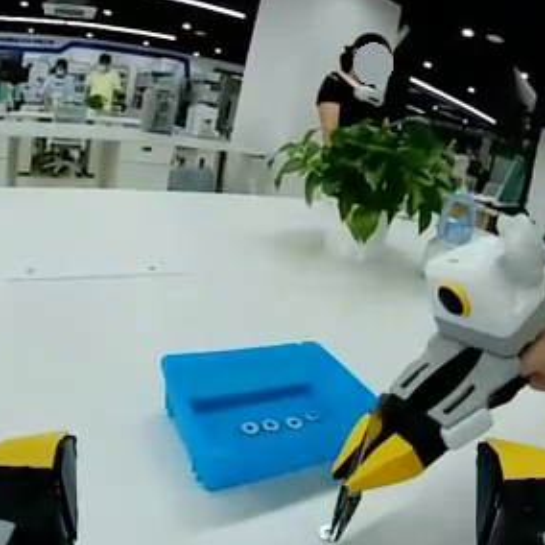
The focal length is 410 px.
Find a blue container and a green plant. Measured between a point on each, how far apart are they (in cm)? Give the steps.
Blue container: at (261, 411), depth ≈ 36.5 cm
Green plant: at (384, 169), depth ≈ 74.9 cm
Gap across the image ≈ 37.1 cm
Depth gap = 74.9 - 36.5 = 38.4 cm
Distance = √(gap across the image² + depth gap²) = √(37.1² + 38.4²) = 53.4 cm
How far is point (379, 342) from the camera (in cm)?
55.0
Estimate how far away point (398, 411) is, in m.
0.244
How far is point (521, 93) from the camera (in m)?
1.611
